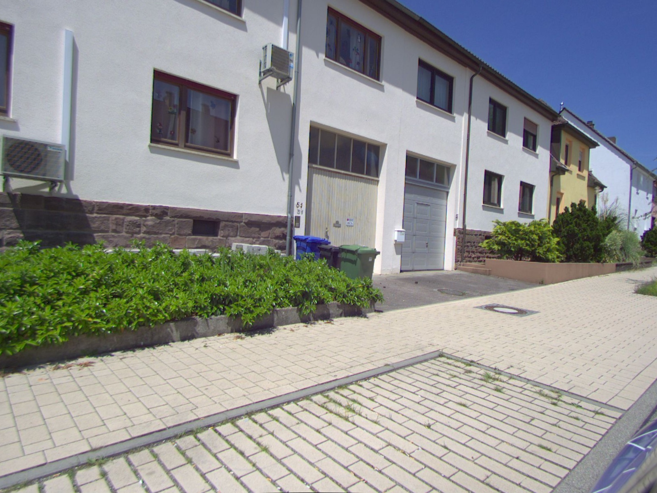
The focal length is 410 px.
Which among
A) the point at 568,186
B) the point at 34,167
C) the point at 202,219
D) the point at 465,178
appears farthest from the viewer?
the point at 568,186

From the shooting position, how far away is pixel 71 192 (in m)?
6.42

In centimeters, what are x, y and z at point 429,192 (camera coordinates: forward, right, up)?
(1392, 342, 176)

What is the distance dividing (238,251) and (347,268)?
2.20 m

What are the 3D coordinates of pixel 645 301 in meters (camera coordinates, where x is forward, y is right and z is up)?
(10.30, 7.75, -1.29)

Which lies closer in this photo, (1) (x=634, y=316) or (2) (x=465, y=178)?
(1) (x=634, y=316)

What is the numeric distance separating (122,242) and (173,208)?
3.52ft

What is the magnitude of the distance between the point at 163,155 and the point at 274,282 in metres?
3.31

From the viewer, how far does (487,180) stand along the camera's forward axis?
53.7ft

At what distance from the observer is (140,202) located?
717 centimetres

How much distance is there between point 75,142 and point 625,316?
408 inches

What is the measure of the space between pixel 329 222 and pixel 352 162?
3.49m

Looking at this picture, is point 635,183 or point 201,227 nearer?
point 201,227

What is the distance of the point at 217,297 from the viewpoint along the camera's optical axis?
5.28 m

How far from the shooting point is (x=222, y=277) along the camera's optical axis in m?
5.65

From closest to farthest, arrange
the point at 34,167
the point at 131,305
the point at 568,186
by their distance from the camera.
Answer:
the point at 131,305
the point at 34,167
the point at 568,186

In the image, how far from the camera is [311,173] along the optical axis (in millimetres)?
10312

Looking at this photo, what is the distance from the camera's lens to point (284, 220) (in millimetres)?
9293

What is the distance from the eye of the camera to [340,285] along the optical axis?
22.6 feet

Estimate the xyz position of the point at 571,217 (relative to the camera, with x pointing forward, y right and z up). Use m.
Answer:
(17.02, 9.90, 1.14)

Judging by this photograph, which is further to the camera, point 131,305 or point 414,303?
point 414,303

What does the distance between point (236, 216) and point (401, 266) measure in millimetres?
5931

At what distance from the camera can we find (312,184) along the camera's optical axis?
406 inches
